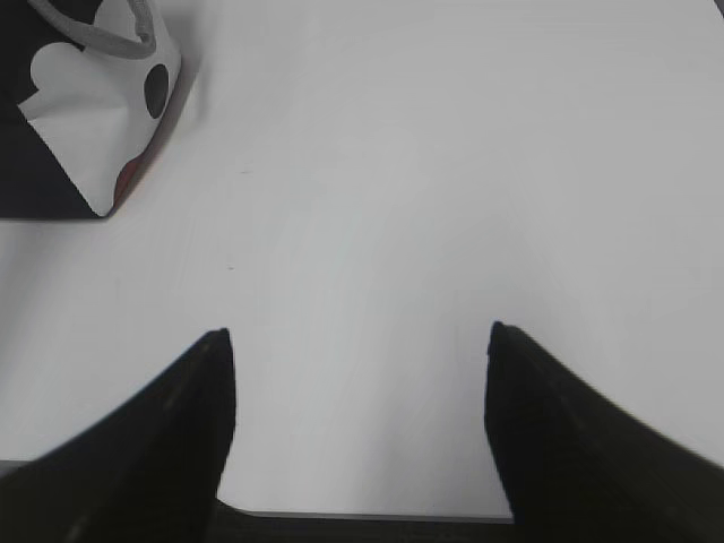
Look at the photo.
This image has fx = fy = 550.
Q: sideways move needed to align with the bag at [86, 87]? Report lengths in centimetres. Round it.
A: left 20 centimetres
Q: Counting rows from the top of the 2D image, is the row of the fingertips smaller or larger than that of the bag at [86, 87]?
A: larger
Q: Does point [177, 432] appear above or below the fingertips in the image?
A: below
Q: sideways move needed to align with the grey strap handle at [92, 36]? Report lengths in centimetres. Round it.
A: left 18 centimetres
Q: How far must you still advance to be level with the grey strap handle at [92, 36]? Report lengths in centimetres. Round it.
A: 32 centimetres
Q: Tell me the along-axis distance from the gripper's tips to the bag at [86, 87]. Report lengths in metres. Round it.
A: 0.33 metres
